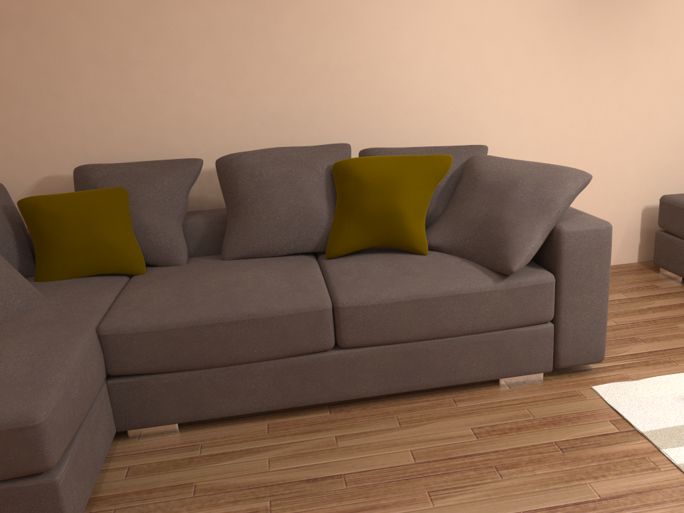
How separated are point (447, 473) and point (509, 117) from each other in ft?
8.28

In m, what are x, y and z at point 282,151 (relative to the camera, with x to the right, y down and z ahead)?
(-0.33, -0.59, 3.32)

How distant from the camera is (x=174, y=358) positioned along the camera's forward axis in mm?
2524

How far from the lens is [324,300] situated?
2572 mm

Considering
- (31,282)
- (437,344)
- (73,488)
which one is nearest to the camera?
(73,488)

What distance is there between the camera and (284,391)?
2647 mm

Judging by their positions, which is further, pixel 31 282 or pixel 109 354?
pixel 31 282

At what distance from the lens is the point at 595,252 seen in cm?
267

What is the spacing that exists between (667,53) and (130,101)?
11.5 feet

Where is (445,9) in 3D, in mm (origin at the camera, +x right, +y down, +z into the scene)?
(640, -1536, 3676)

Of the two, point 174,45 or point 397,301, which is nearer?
point 397,301

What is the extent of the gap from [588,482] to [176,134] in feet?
9.55

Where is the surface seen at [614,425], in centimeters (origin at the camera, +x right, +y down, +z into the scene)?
(113, 70, 246)

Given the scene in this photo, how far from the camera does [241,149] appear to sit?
3745mm

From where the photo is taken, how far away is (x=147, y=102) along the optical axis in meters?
3.59

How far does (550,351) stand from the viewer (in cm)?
278

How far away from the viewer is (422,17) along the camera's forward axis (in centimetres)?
367

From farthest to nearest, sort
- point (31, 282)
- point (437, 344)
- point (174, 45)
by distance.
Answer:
point (174, 45), point (31, 282), point (437, 344)

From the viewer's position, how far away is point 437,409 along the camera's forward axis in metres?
2.68

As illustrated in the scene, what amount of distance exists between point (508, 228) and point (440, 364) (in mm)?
694

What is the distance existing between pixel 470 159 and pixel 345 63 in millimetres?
1078

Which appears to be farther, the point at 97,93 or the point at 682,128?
the point at 682,128

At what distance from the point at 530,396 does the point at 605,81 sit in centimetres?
236
